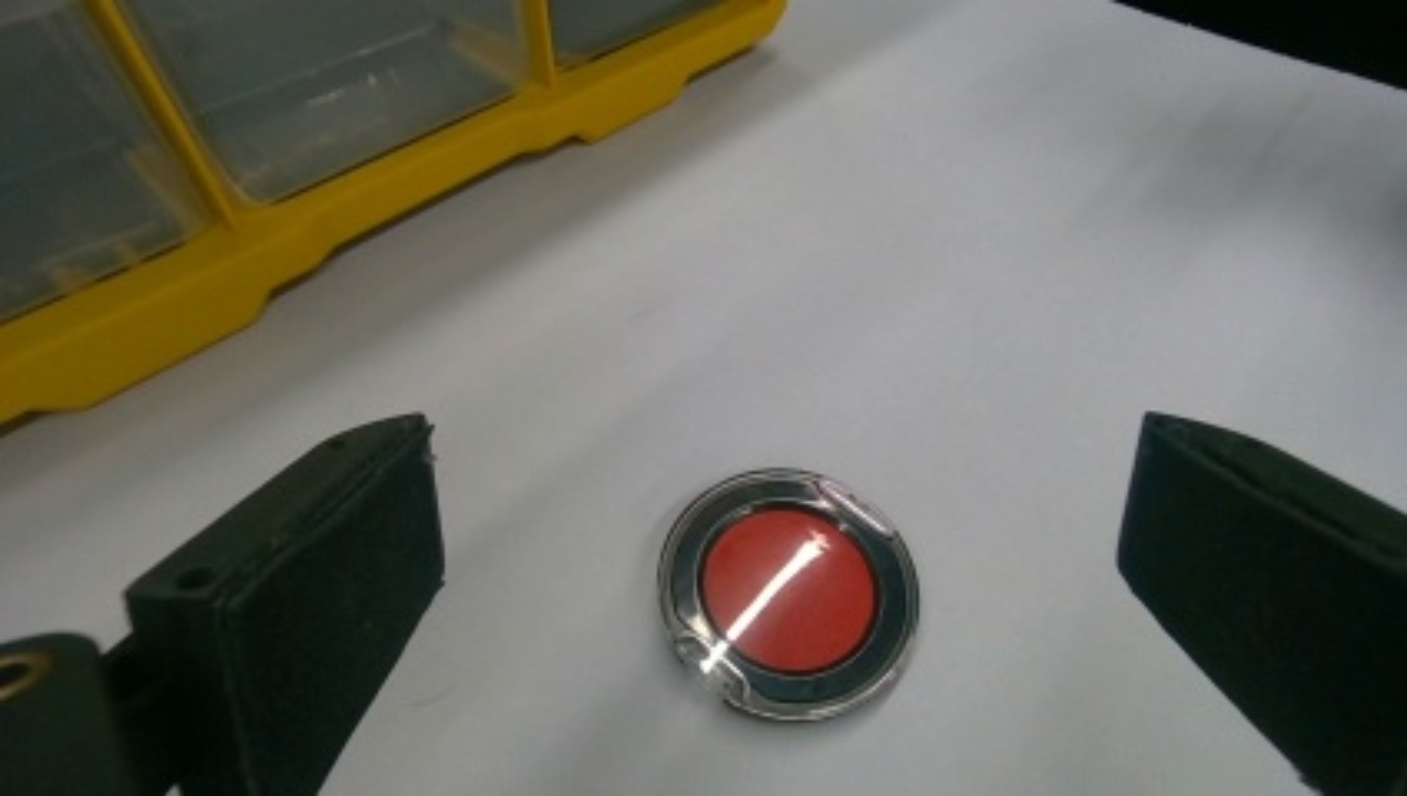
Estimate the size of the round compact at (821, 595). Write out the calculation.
Actual size ≈ 6.0 cm
Endpoints: (662, 595), (917, 595)
Apparent size = 917 − 662 = 255 px
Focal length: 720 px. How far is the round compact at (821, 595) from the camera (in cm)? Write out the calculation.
Depth = focal length × actual size / apparent size = 720 × 6.0 / 255 = 16.9 cm
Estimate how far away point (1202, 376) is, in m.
0.227
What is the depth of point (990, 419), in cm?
21.3
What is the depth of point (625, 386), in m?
0.215
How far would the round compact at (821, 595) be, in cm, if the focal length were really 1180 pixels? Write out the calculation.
Depth = focal length × actual size / apparent size = 1180 × 6.0 / 255 = 27.8 cm
